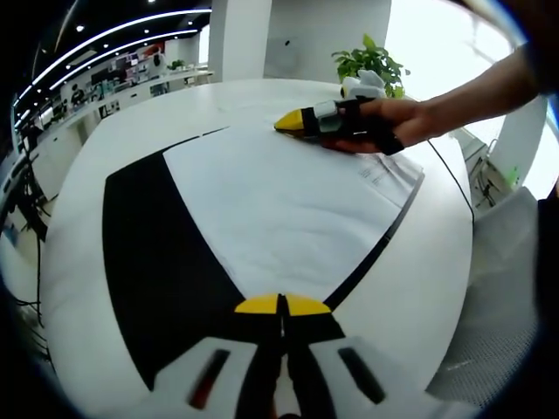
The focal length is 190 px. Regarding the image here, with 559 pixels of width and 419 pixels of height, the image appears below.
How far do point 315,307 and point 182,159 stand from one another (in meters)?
0.247

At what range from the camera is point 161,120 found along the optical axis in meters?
0.353

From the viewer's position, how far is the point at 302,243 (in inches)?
6.00

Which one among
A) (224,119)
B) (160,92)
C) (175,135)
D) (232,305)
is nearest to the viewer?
(232,305)

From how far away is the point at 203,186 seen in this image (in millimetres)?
193

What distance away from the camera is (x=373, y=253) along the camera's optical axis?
155mm

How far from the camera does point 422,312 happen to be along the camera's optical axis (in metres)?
0.113

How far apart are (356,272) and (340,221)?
0.053m

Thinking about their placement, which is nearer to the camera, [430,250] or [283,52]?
[430,250]

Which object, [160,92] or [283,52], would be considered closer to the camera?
[283,52]

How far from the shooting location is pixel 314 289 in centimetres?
12.7

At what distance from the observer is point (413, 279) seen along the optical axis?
0.449 feet

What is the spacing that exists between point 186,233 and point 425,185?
37.6 centimetres

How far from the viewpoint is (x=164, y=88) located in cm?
290.8

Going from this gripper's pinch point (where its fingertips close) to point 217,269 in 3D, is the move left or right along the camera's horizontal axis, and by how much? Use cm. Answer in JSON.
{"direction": "left", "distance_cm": 5.3}

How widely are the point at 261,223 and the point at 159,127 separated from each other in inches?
14.28

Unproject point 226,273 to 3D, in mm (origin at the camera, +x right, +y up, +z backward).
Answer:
(-42, -49, -130)

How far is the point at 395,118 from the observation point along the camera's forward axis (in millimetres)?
193

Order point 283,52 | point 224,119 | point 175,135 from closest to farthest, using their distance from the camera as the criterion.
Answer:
point 175,135, point 224,119, point 283,52

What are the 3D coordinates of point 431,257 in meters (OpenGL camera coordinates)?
(0.174, -0.056, -0.156)

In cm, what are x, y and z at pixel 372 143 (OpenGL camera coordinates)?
(13.0, 9.5, -23.0)

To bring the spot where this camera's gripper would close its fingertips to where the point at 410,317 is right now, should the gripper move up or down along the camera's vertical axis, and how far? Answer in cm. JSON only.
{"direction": "down", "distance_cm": 3.6}

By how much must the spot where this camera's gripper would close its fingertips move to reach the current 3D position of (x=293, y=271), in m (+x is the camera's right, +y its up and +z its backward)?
(0.005, 0.011, -0.020)

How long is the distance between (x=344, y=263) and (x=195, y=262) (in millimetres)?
123

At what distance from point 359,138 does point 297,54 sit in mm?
3224

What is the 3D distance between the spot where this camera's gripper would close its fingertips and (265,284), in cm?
2.0

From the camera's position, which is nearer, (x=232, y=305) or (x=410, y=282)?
(x=232, y=305)
